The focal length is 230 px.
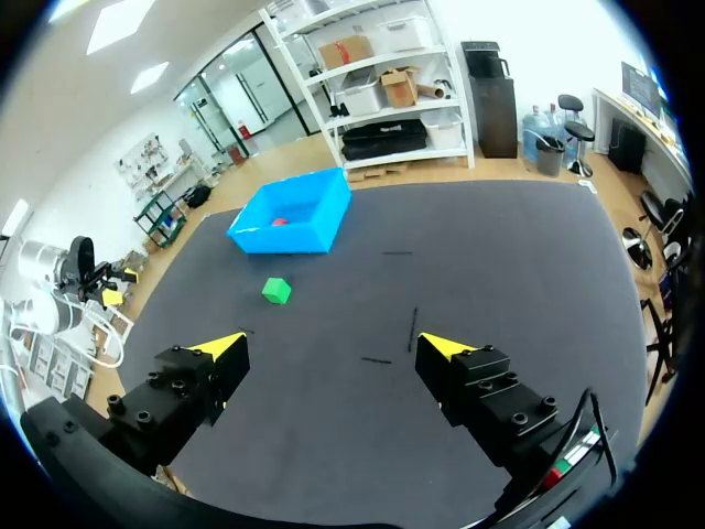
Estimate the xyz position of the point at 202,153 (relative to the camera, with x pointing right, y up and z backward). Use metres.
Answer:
(-2.757, 2.067, -3.731)

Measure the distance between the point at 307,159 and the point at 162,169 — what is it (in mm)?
3238

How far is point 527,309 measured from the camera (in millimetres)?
209

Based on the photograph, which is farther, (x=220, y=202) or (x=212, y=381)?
(x=220, y=202)

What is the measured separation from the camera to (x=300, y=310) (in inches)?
13.62

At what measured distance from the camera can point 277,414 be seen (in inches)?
9.53

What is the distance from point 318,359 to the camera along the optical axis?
0.920ft

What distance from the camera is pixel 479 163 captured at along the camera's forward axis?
1.51 m

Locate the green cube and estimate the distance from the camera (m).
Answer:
[278,290], 0.352 m

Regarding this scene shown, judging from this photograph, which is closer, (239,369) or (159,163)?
(239,369)

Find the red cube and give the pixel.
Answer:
[280,220]

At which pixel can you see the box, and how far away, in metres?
(317, 225), 0.367 metres

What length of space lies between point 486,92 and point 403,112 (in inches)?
31.14

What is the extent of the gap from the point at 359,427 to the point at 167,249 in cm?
387.3

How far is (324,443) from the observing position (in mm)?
201

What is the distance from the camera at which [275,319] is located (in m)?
0.35

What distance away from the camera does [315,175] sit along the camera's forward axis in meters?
0.47

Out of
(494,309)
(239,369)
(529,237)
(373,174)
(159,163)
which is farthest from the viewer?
(159,163)

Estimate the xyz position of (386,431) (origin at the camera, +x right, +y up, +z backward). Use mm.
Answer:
(48, -183, -191)

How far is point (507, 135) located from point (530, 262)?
1.77 meters
